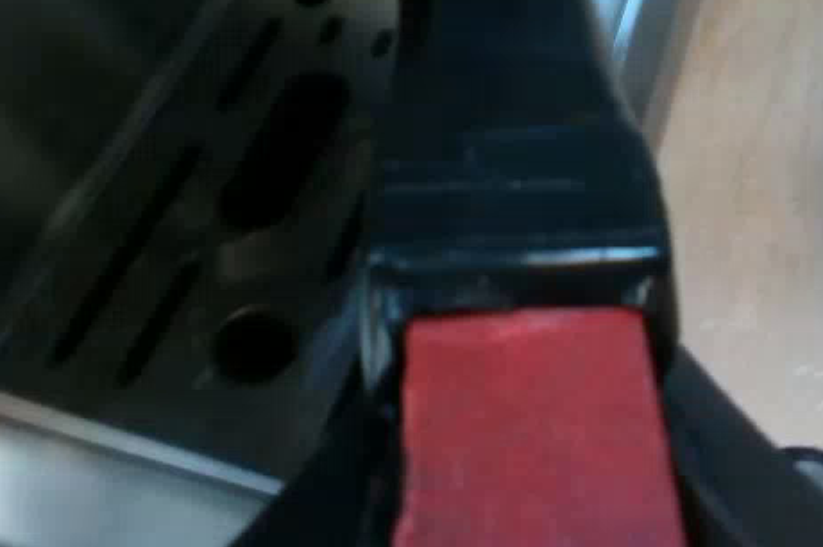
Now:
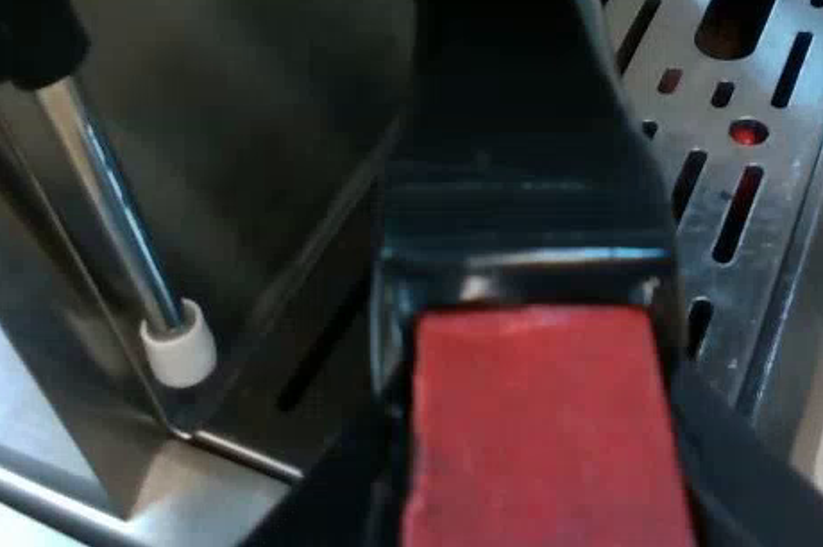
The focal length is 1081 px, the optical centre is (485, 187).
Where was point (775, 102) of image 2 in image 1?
hidden
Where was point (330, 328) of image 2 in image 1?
[111, 268]
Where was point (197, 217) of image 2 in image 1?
out of view
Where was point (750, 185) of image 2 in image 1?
hidden
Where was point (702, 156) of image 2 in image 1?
hidden
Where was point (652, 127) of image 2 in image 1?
hidden
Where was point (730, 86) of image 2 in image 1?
hidden
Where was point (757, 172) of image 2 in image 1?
hidden
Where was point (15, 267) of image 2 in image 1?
out of view
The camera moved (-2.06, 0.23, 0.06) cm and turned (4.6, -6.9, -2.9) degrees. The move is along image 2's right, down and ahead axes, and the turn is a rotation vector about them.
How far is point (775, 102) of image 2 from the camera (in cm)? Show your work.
In image 1: hidden, so can't triangulate
Estimated depth ~ 32.0 cm
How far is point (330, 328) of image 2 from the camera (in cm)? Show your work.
In image 1: (111, 268)
Lens distortion: small
Corrected for the turn = (111, 268) rotated by (-4.6, 6.9, 2.9) degrees = (243, 336)
Shift in x = 243 - 330 = -87 px
Pixels from centre = 243 - 485 = -242 px
Depth = (focal length * move right - pixels from centre * move ahead) / shift = (1081 * (-2.06) - (-242) * 0.06) / (-87) = (-2226.86 - (-14.52)) / (-87) = -2212.34 / (-87) = 25.4 cm
